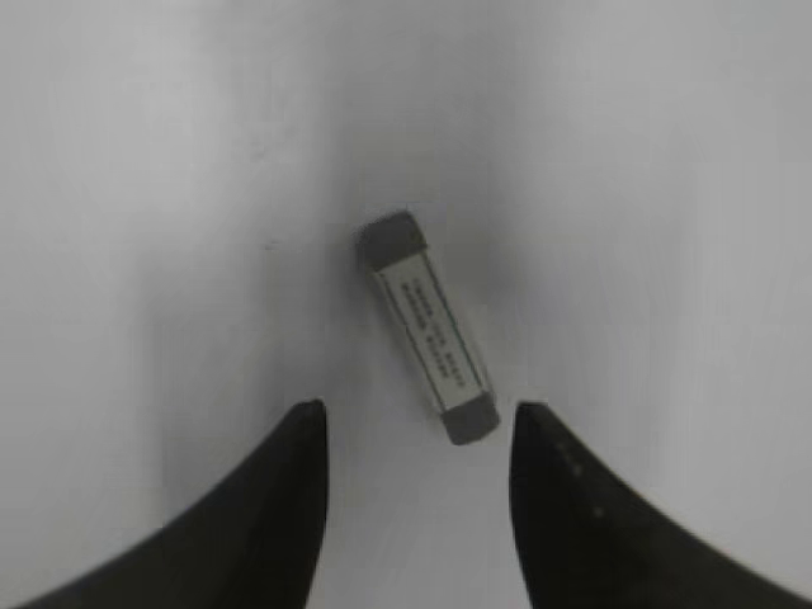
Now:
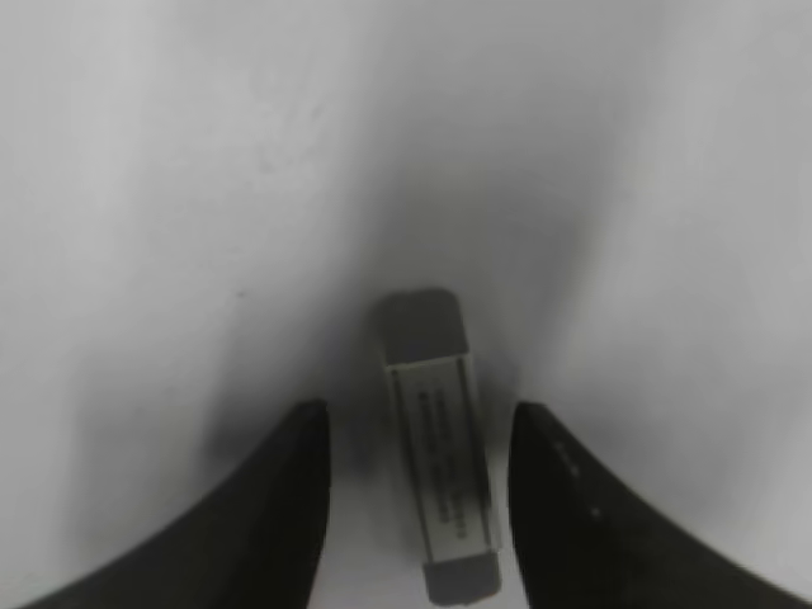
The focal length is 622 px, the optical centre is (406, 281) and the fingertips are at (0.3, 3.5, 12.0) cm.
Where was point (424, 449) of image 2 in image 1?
[417, 327]
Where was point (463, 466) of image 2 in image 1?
[447, 331]
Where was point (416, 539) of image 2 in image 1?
[430, 396]
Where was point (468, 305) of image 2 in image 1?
[422, 218]
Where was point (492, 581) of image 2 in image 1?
[493, 416]
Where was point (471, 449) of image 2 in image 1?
[449, 318]
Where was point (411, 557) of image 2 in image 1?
[429, 411]
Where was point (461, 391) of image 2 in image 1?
[430, 277]
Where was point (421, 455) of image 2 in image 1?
[416, 332]
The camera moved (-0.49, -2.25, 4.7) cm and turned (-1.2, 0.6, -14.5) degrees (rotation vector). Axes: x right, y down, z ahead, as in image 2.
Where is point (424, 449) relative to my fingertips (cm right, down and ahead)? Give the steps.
Match in image 1: (417, 327)
Lens distortion: small
With the camera's turn undone = (417, 327) rotated by (1.2, -0.6, 14.5) degrees = (400, 315)
Disparity in y = 315 − 449 = -134 px
Pixels from centre = 315 − 281 = 34 px
Depth = (focal length × move down − pixels from centre × move ahead) / disparity = (622 × (-2.25) − 34 × 4.7) / (-134) = (-1399.5 − 159.8) / (-134) = -1559.3 / (-134) = 11.6 cm
Right of the camera = (x − centre x) × depth / focal length = (424 − 406) × 11.6 / 622 = 0.3 cm
Down from the camera = (y − centre y) × depth / focal length = (449 − 281) × 11.6 / 622 = 3.1 cm
From the fingertips = (right, down, depth) − fingertips = (0.3, 3.1, 11.6) − (0.3, 3.5, 12.0) = (0.0, -0.4, -0.4) cm
Between the fingers? yes
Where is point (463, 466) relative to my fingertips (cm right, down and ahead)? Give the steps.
Match in image 1: (447, 331)
Lens distortion: small
With the camera's turn undone = (447, 331) rotated by (1.2, -0.6, 14.5) degrees = (428, 326)
Disparity in y = 326 − 466 = -140 px
Pixels from centre = 326 − 281 = 45 px
Depth = (focal length × move down − pixels from centre × move ahead) / disparity = (622 × (-2.25) − 45 × 4.7) / (-140) = (-1399.5 − 211.5) / (-140) = -1611 / (-140) = 11.5 cm
Right of the camera = (x − centre x) × depth / focal length = (463 − 406) × 11.5 / 622 = 1.1 cm
Down from the camera = (y − centre y) × depth / focal length = (466 − 281) × 11.5 / 622 = 3.4 cm
From the fingertips = (right, down, depth) − fingertips = (1.1, 3.4, 11.5) − (0.3, 3.5, 12.0) = (0.8, -0.1, -0.5) cm
Between the fingers? yes
